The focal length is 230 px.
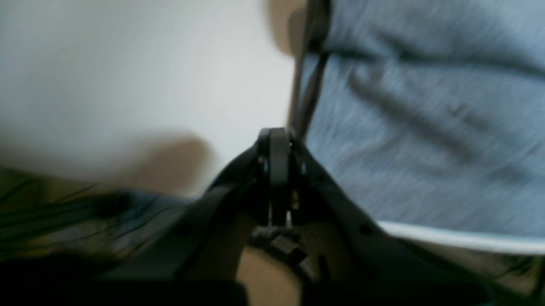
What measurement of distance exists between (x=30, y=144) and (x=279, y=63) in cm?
20.1

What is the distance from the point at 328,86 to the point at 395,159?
0.076 meters

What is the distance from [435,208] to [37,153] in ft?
1.014

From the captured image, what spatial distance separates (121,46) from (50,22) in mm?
64

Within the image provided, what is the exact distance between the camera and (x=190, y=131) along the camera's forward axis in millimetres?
175

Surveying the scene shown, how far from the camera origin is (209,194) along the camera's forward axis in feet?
0.252

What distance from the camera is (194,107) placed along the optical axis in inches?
6.90

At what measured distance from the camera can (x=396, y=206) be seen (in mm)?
176

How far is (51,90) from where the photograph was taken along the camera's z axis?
0.176 m

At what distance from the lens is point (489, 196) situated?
18.3 centimetres

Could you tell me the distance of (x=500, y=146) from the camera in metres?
0.184

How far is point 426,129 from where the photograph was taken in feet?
0.583

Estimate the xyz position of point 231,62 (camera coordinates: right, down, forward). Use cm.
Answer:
(-3.5, -7.1, 17.7)

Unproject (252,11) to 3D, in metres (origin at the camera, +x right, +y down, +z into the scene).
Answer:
(-0.019, -0.111, 0.178)

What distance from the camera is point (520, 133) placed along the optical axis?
0.611 feet

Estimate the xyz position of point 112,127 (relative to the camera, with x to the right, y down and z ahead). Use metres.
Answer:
(-0.124, -0.021, 0.174)

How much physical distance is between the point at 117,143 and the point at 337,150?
6.54 inches

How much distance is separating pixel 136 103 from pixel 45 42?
9.1cm
